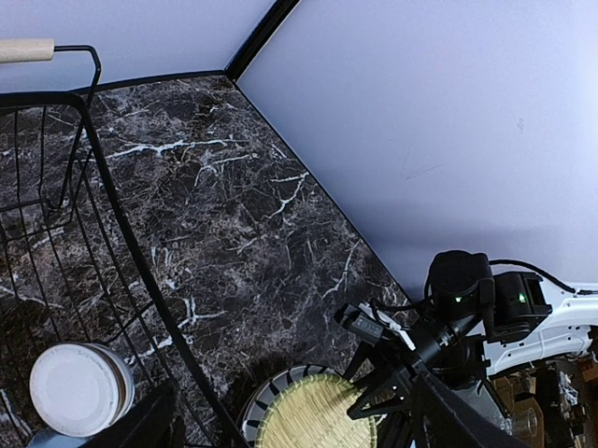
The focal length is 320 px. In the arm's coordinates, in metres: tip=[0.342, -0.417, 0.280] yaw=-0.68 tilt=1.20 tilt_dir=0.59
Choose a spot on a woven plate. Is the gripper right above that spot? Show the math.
Woven plate: pixel (306, 415)
Spot straight below the gripper: (137, 413)
Offset right in the image ≈ 0.186 m
Offset up in the image ≈ 0.019 m
Image right, in the arm's axes = (cos(yaw), sin(yaw)) = (cos(-0.68), sin(-0.68)) = (0.778, -0.629)
Image up, in the arm's axes = (-sin(yaw), cos(yaw)) = (0.629, 0.778)
Move = offset right × image right + offset up × image up = 0.186 × (0.778, -0.629) + 0.019 × (0.629, 0.778) = (0.157, -0.102) m
Target = tip + move = (0.342, -0.417) + (0.157, -0.102) = (0.499, -0.519) m
Length of the move = √(0.157² + (-0.102)²) = 0.187 m
Lined up (within 0.02 m)? 0.187 ≥ 0.02, so no
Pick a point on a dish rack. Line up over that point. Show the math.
Dish rack: pixel (78, 282)
Spot straight below the gripper: (137, 413)
Offset right in the image ≈ -0.093 m
Offset up in the image ≈ 0.118 m
Image right, in the arm's axes = (cos(yaw), sin(yaw)) = (cos(-0.68), sin(-0.68)) = (0.778, -0.629)
Image up, in the arm's axes = (-sin(yaw), cos(yaw)) = (0.629, 0.778)
Move = offset right × image right + offset up × image up = -0.093 × (0.778, -0.629) + 0.118 × (0.629, 0.778) = (0.002, 0.150) m
Target = tip + move = (0.342, -0.417) + (0.002, 0.150) = (0.344, -0.267) m
Length of the move = √(0.002² + 0.150²) = 0.150 m
Already lined up (within 0.02 m)? 0.150 ≥ 0.02, so no
